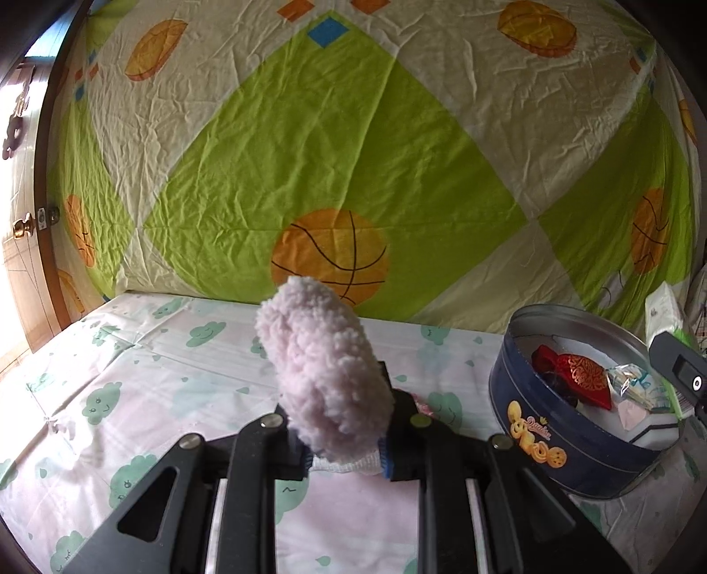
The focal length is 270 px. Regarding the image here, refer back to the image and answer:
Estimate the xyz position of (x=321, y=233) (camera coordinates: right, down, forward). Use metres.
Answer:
(-0.027, -0.079, 0.304)

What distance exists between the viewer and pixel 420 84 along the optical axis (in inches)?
8.26

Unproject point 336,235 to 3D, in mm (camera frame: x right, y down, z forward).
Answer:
(-11, -76, 303)

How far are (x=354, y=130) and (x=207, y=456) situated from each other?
11.61 inches

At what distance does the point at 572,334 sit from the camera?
29.5cm

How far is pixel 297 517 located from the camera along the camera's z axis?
13.2 centimetres

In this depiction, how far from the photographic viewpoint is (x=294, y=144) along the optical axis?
0.845 feet

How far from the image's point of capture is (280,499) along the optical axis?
14.3 centimetres

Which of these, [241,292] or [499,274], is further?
[241,292]

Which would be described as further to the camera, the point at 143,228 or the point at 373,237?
the point at 143,228

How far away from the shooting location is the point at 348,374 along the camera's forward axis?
70 mm

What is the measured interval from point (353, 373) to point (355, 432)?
1.6 cm

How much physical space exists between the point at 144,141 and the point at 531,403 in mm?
559

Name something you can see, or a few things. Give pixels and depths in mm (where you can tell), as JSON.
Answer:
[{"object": "fluffy pink cloth", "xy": [324, 368], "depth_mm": 71}, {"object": "round blue tin", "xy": [570, 447]}, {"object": "red pouch", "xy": [574, 375]}]

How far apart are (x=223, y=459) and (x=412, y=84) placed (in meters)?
0.332

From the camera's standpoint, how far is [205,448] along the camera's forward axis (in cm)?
6.7

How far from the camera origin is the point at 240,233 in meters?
0.317

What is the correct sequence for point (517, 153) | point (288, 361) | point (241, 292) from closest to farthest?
point (288, 361), point (517, 153), point (241, 292)
